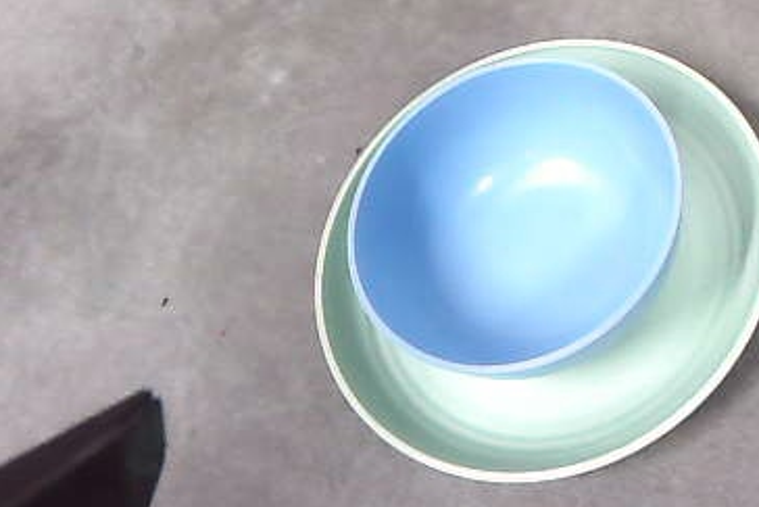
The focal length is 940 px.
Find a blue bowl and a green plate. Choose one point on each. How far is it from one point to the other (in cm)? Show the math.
Blue bowl: pixel (518, 207), depth ~ 42.6 cm
Green plate: pixel (568, 420), depth ~ 37.2 cm
Offset in the image plane ~ 8.6 cm
Depth offset = 42.6 - 37.2 = 5.4 cm
Distance = sqrt(offset in the image plane**2 + depth offset**2) = sqrt(8.6**2 + 5.4**2) = 10.2 cm
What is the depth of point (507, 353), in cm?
37.6
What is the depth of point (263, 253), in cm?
46.2
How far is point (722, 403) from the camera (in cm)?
35.6
